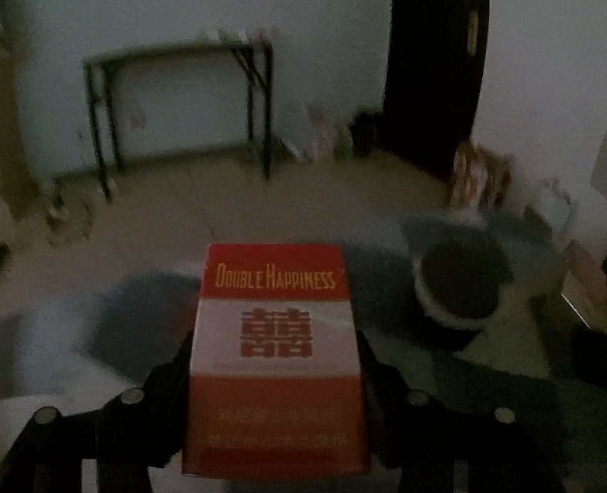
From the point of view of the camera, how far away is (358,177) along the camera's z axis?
181.4cm

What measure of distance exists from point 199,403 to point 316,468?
0.132 feet

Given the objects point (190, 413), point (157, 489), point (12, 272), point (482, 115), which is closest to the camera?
point (190, 413)

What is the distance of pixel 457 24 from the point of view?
1.39 metres

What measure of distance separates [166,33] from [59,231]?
3.849 ft

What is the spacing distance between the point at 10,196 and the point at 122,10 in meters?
1.14

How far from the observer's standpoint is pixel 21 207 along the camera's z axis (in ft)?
3.79

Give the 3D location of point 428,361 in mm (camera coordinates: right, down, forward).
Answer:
(92, 81, 202)

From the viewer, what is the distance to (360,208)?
1490mm

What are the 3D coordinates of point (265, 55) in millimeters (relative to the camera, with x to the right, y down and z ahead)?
(-151, -881, 1247)

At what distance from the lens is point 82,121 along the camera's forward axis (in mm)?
1338

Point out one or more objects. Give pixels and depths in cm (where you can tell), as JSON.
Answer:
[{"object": "dark round cap", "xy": [461, 288], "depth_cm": 19.8}, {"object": "black folding table", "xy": [176, 54]}]

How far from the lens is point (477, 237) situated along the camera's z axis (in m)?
0.35

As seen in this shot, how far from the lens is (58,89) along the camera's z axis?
3.774ft

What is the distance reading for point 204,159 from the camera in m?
1.78

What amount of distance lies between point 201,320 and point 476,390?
0.650 feet

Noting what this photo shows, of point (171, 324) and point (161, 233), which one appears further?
point (161, 233)

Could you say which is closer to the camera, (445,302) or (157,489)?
(157,489)
